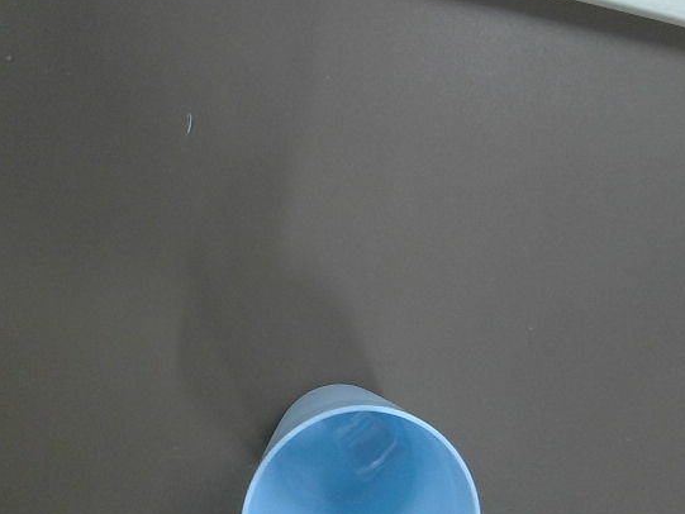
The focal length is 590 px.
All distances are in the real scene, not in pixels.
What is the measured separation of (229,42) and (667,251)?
227mm

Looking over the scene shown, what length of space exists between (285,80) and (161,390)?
147mm

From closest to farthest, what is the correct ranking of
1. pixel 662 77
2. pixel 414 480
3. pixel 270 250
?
pixel 414 480
pixel 270 250
pixel 662 77

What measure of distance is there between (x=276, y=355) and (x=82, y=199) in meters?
0.11

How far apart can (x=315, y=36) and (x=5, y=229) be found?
0.16m

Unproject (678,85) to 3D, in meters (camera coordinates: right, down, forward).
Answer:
(0.162, -0.083, 0.283)

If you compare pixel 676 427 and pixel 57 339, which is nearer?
pixel 57 339

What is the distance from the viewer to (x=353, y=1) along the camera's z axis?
266 millimetres

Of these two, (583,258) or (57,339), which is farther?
(583,258)

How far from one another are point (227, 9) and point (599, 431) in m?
0.26

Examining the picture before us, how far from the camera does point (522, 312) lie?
0.27 meters

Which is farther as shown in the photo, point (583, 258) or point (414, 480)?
point (583, 258)

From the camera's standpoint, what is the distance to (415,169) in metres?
0.27

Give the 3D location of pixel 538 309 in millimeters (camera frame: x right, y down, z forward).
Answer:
(91, 24, 275)

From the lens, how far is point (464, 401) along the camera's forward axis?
270mm

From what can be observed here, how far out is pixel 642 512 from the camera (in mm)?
279

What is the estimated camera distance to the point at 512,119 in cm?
27.4

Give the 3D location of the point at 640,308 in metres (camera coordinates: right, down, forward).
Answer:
(0.141, 0.024, 0.280)

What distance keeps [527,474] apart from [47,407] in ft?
0.71

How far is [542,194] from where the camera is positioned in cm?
27.5

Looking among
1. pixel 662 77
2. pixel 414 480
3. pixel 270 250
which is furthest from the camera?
pixel 662 77

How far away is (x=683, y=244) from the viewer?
282mm

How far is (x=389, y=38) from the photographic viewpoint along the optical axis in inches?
10.55
